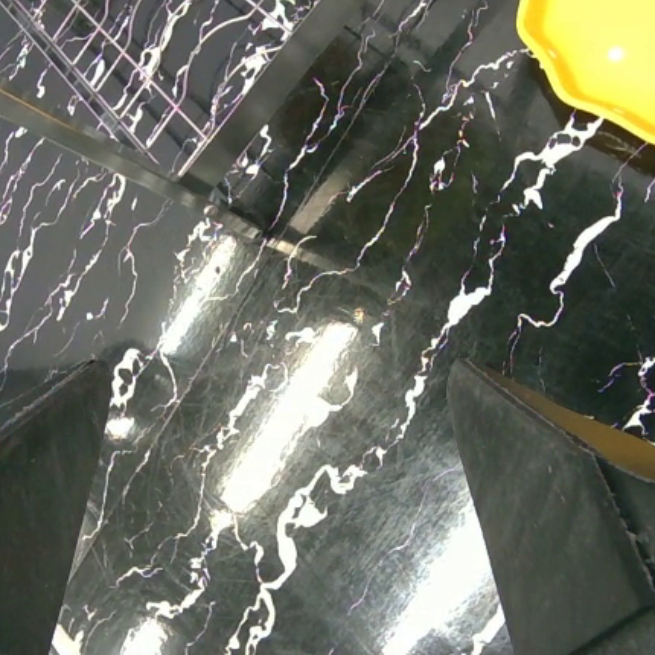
Prompt: Robot, how far are your fingertips from the orange dotted plate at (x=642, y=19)? A rough figure will do. Tell me briefly.
Response: 0.29 metres.

